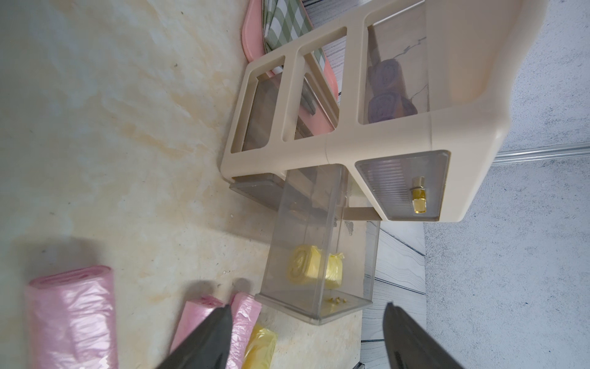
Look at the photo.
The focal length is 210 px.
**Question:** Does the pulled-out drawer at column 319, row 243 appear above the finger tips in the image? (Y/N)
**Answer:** Y

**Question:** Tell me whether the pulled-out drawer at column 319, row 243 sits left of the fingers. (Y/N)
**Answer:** N

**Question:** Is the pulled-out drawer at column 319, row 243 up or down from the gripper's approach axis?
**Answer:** down

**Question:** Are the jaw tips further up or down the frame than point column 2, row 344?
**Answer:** up

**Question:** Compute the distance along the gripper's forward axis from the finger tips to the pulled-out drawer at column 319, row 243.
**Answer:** 0.071m

